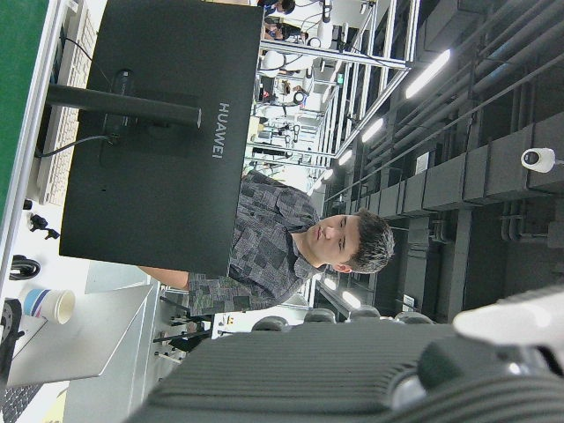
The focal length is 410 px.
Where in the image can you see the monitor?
[185,167]

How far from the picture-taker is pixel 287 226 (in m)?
1.19

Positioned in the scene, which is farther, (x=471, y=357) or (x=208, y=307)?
(x=208, y=307)

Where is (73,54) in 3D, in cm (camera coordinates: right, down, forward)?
(-41.4, -31.7, 80.5)

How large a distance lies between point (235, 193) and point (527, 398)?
71.8cm

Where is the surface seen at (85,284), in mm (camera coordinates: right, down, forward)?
(-500, 176, 1030)

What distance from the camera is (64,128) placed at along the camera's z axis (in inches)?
32.53

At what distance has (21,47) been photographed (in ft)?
0.99

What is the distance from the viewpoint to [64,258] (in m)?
0.92

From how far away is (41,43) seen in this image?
1.086ft

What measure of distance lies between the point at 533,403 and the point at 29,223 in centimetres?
87.5

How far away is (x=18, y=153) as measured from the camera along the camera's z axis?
33.7cm

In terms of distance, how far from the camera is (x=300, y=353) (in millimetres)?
103

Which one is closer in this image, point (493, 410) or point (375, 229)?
point (493, 410)

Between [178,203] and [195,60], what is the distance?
27.7 centimetres

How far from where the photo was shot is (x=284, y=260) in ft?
3.79

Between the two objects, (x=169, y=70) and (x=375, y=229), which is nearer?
(x=169, y=70)

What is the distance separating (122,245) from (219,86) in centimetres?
35.2
